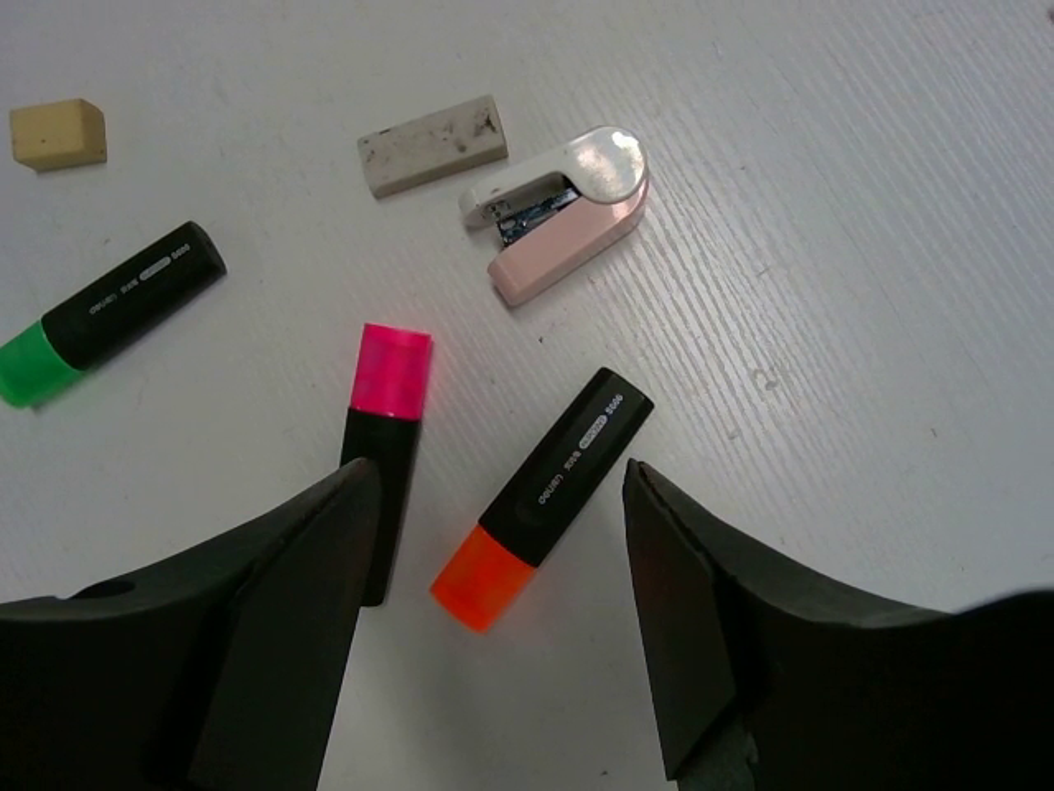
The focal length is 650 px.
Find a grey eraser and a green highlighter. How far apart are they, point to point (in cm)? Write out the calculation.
Grey eraser: pixel (433, 144), depth ~ 23.9 cm
Green highlighter: pixel (106, 312), depth ~ 25.3 cm
Gap in the image plane ~ 14.5 cm
Depth gap = 25.3 - 23.9 = 1.4 cm
Distance = sqrt(gap in the image plane**2 + depth gap**2) = sqrt(14.5**2 + 1.4**2) = 14.6 cm
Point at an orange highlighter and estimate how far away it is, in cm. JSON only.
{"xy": [554, 493], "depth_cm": 22.8}
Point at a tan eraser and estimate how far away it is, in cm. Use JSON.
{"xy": [58, 134], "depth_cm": 25.9}
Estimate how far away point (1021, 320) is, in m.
0.22
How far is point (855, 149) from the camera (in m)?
0.23
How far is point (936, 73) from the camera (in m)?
0.22
